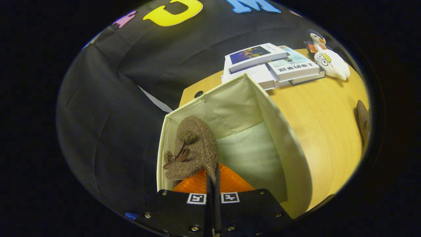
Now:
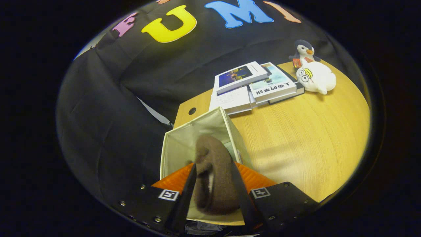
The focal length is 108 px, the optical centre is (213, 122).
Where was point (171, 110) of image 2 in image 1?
[173, 97]
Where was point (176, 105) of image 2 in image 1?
[180, 91]
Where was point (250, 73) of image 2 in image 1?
[268, 52]
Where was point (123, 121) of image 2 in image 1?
[121, 111]
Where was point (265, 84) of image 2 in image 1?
[287, 63]
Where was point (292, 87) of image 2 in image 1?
[316, 67]
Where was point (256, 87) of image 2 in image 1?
[277, 65]
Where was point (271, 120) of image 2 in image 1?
[297, 102]
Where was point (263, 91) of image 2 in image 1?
[286, 68]
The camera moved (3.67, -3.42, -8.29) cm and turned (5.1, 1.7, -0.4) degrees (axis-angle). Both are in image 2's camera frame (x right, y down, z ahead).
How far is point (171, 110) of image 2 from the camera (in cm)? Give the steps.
Match in image 1: (173, 97)
Lens distortion: too large to triangulate
Depth by eye ~ 90.5 cm
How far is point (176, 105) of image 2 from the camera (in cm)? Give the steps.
Match in image 1: (180, 91)
Lens distortion: too large to triangulate
Depth by eye ~ 85.2 cm
